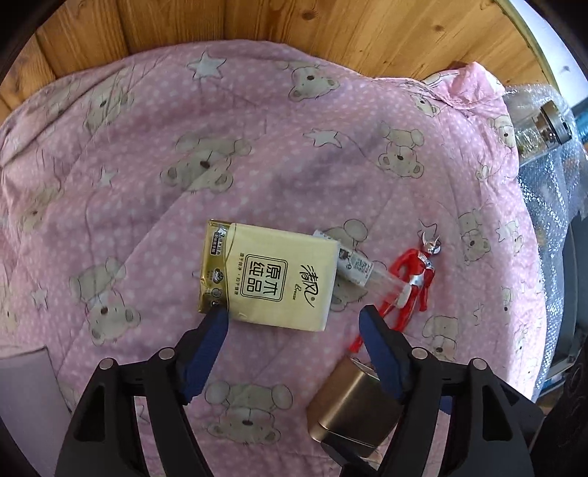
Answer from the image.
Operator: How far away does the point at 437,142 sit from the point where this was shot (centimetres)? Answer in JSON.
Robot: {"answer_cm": 20.1}
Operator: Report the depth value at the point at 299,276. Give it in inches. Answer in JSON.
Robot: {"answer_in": 4.7}
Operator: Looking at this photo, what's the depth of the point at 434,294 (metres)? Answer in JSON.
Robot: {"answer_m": 0.169}
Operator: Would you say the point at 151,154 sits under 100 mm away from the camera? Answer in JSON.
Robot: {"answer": false}
